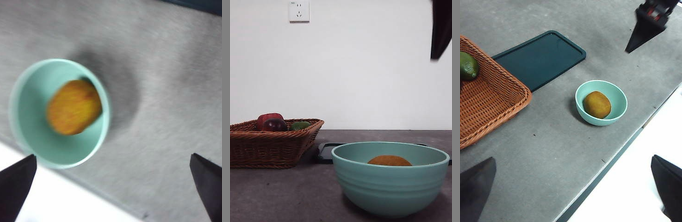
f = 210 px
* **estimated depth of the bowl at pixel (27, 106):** 262 mm
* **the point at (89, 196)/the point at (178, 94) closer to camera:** the point at (178, 94)
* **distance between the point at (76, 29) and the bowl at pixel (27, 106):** 117 mm
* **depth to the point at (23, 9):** 297 mm
